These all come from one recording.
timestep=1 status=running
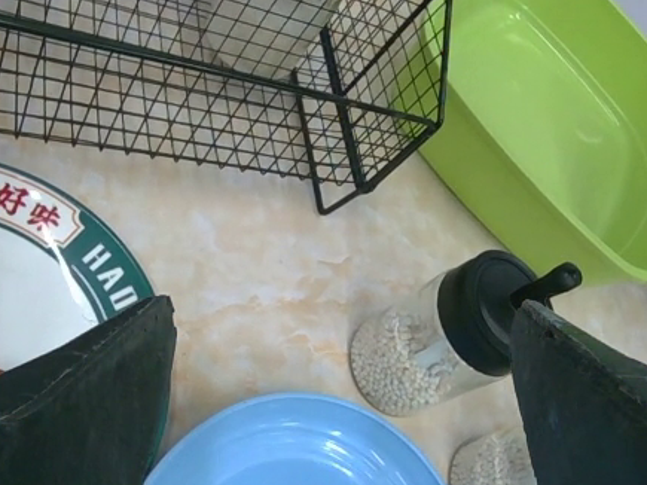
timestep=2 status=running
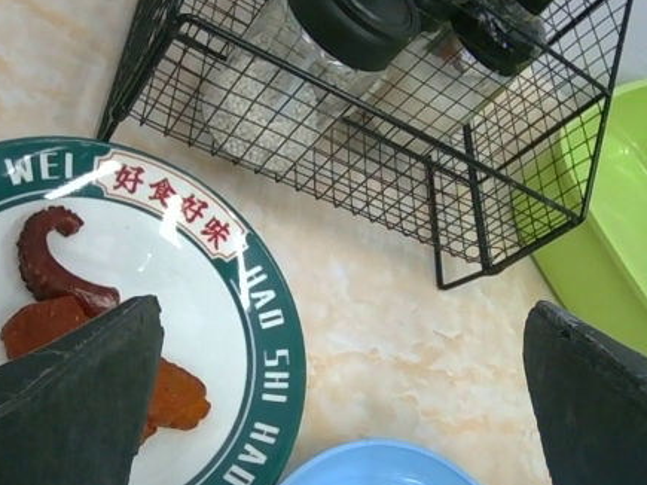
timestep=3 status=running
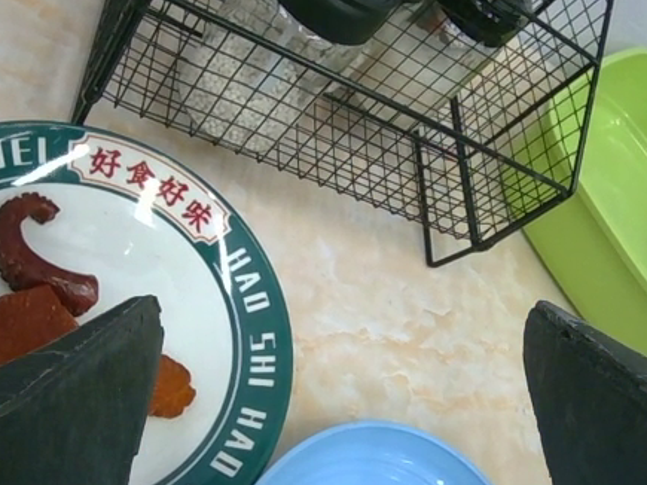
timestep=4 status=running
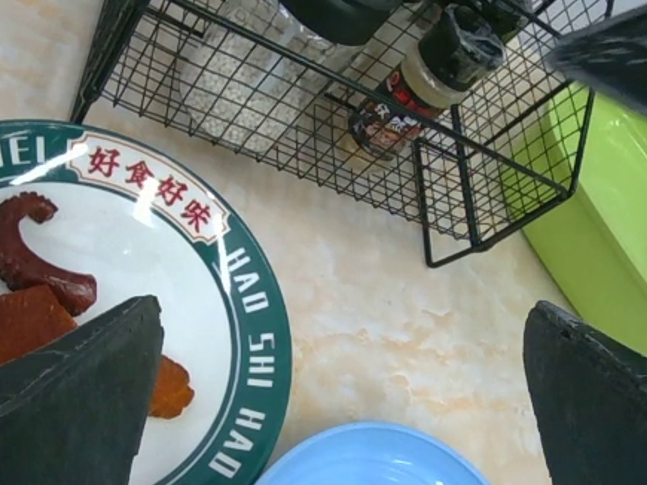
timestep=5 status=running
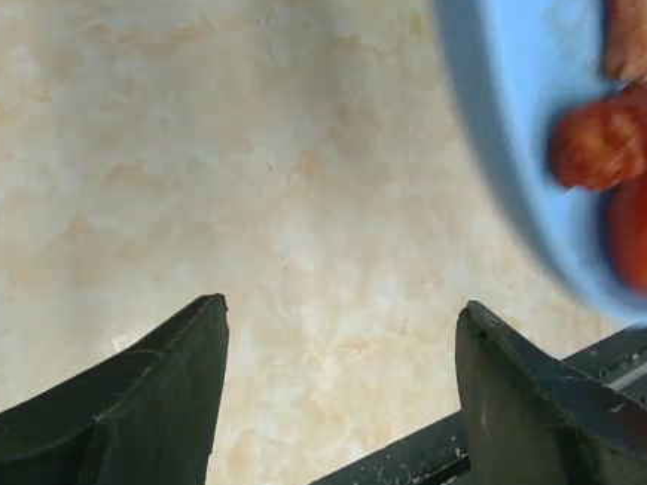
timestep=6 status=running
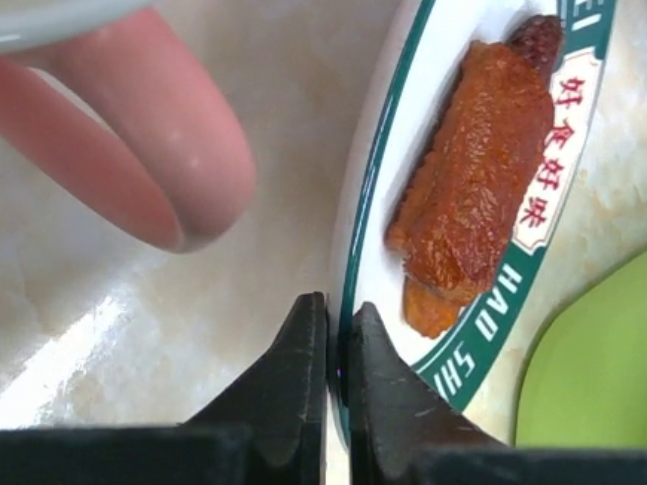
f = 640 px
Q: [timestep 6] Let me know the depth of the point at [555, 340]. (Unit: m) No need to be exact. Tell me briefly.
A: Maybe 0.29 m.
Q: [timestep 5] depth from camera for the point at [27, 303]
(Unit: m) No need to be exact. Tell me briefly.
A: Maybe 0.28 m.
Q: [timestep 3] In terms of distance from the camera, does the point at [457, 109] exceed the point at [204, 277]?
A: Yes
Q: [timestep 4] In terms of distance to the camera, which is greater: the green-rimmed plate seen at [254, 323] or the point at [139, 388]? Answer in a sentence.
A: The green-rimmed plate seen at [254, 323] is the more distant one.
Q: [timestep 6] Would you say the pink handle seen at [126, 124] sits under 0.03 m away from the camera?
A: No
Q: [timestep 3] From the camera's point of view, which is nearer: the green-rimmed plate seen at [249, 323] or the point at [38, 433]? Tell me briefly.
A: Closer: the point at [38, 433]
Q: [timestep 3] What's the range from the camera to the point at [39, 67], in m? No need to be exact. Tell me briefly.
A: 0.34 m from the camera.
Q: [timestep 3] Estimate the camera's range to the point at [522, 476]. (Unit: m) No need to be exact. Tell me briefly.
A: About 0.41 m.
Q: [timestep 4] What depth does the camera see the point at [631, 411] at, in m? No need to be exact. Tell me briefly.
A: 0.09 m or so.
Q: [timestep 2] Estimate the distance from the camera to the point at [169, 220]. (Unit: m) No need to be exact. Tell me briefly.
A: Estimated at 0.34 m.
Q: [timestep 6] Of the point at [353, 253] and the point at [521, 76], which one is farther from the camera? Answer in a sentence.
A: The more distant is the point at [521, 76].
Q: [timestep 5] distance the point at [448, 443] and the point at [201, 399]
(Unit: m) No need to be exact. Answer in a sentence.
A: It's about 0.35 m.
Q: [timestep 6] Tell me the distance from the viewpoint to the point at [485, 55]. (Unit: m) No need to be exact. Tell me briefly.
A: Around 0.19 m.
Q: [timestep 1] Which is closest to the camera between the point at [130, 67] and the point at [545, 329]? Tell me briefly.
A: Should be the point at [545, 329].
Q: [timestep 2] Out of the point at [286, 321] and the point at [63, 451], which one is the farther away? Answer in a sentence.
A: The point at [286, 321] lies farther out.
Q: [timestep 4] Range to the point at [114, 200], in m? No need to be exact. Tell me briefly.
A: 0.32 m from the camera.
